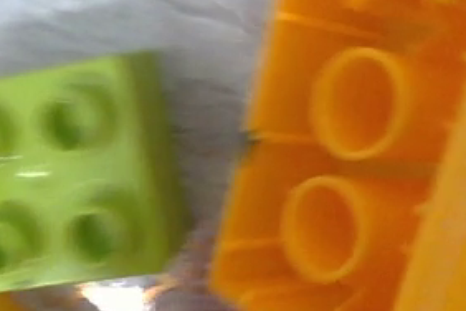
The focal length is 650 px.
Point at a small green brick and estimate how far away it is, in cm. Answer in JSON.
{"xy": [57, 162], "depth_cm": 9.1}
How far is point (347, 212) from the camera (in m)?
0.082
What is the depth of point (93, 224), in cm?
9.3
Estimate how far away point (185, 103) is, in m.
0.105
